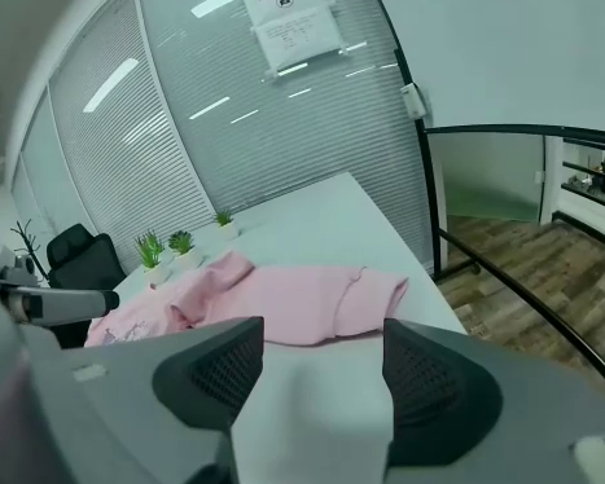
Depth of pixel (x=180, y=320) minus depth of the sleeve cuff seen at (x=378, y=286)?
approx. 60 mm
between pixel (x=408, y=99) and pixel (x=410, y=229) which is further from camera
pixel (x=410, y=229)
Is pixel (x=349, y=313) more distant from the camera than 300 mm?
no
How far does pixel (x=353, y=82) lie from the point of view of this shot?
approx. 639 mm
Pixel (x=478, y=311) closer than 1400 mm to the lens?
yes
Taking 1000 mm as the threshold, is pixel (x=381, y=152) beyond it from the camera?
no
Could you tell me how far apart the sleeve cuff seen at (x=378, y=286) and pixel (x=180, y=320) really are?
approx. 246 mm
